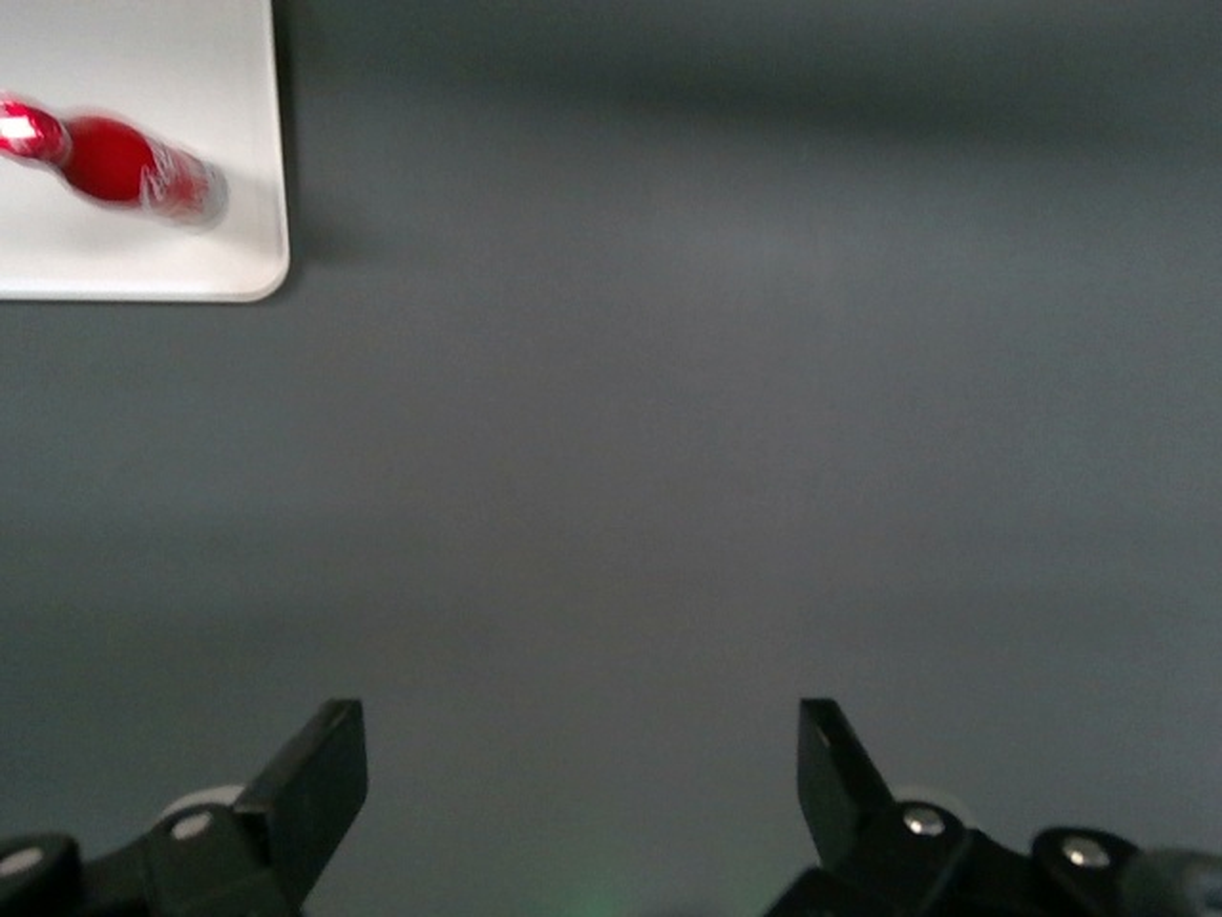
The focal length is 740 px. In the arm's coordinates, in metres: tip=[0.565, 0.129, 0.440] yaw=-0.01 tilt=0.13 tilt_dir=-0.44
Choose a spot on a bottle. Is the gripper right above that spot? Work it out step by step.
Bottle: at (104, 157)
Going straight down, the gripper lands at: (541, 426)
Gap right in the picture ≈ -0.243 m
Gap up in the picture ≈ 0.182 m
Picture right, in the arm's axes = (cos(yaw), sin(yaw)) = (cos(-0.01), sin(-0.01)) = (1.000, -0.010)
Picture up, in the arm's axes = (-sin(yaw), cos(yaw)) = (0.010, 1.000)
Move = gap right × picture right + gap up × picture up = -0.243 × (1.000, -0.010) + 0.182 × (0.010, 1.000) = (-0.241, 0.184) m
Goal = tip + move = (0.565, 0.129) + (-0.241, 0.184) = (0.324, 0.313) m
Distance to move = √((-0.241)² + 0.184²) = 0.303 m
Lined up (within 0.02 m)? 0.303 ≥ 0.02, so no
